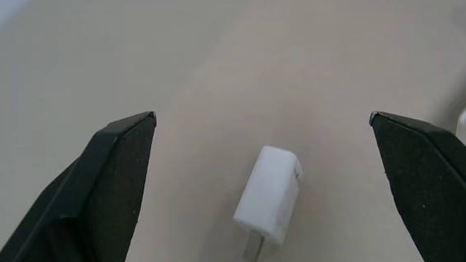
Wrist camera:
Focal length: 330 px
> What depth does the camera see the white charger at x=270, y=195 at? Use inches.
around 6.8 in
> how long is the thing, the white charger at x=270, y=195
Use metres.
around 0.068 m
